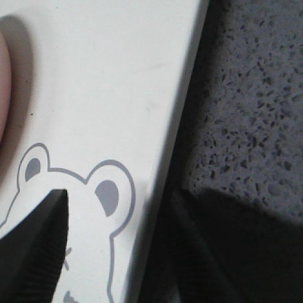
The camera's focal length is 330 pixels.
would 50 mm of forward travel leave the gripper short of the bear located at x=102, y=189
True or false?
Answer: false
